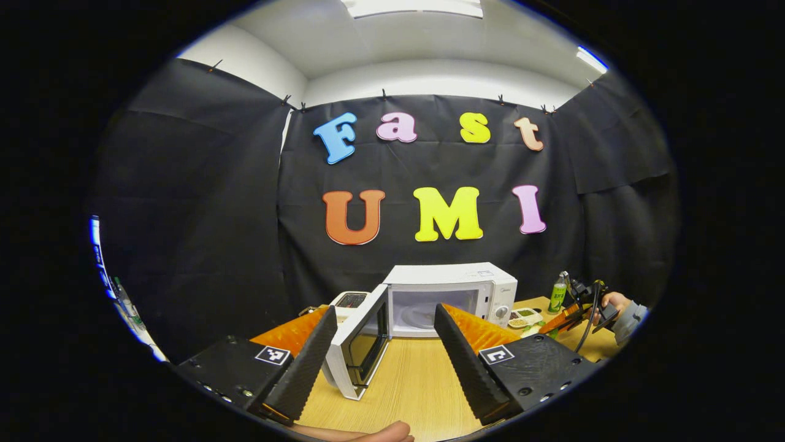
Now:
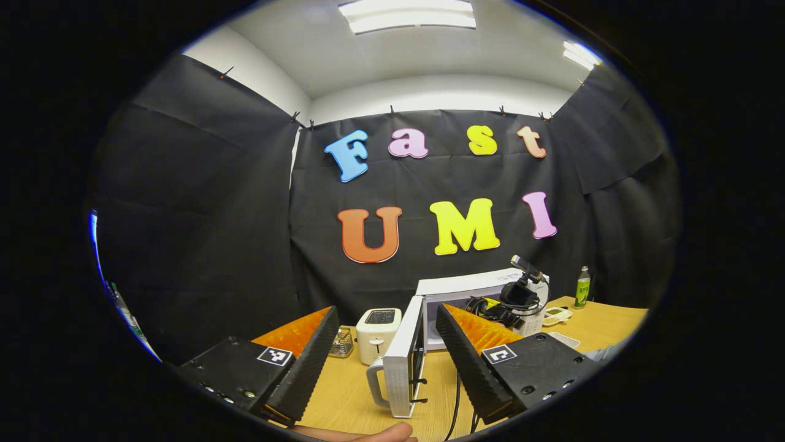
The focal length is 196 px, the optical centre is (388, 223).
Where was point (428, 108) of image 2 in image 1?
[422, 92]
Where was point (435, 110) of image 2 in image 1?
[428, 95]
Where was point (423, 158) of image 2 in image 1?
[411, 142]
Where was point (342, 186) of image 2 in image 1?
[328, 168]
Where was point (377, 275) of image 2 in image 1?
[358, 258]
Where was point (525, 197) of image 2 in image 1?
[515, 190]
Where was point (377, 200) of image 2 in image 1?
[361, 183]
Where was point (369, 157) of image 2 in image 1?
[356, 140]
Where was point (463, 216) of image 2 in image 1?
[448, 204]
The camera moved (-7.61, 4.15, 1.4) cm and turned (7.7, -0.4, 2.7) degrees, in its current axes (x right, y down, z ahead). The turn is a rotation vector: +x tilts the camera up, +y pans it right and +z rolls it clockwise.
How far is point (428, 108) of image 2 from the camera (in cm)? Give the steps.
Same point in image 1: (422, 92)
Lens distortion: too large to triangulate
Estimated depth ≈ 107.2 cm
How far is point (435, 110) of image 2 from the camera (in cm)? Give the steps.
Same point in image 1: (428, 95)
Lens distortion: too large to triangulate
Estimated depth ≈ 102.7 cm
